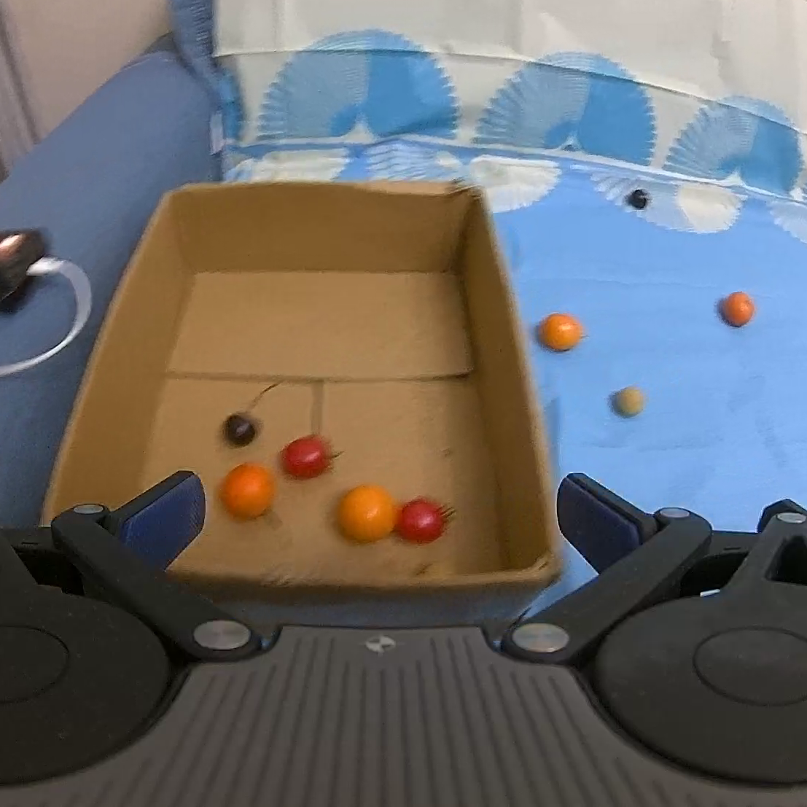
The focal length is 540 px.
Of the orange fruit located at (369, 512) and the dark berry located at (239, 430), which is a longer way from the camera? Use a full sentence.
Of the orange fruit located at (369, 512) and the dark berry located at (239, 430), the more remote from the camera is the dark berry.
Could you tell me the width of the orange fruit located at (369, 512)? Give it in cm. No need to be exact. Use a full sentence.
A grasp on the orange fruit located at (369, 512) requires a jaw opening of about 4 centimetres.
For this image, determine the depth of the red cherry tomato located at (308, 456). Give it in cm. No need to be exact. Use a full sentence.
From the viewpoint of this photo, the red cherry tomato located at (308, 456) is 37 centimetres away.
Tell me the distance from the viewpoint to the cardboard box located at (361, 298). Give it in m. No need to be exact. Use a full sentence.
From where the picture was taken, the cardboard box located at (361, 298) is about 0.51 metres away.
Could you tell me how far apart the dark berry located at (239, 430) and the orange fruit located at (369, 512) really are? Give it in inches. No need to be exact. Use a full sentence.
The real-world distance between the dark berry located at (239, 430) and the orange fruit located at (369, 512) is approximately 5 inches.
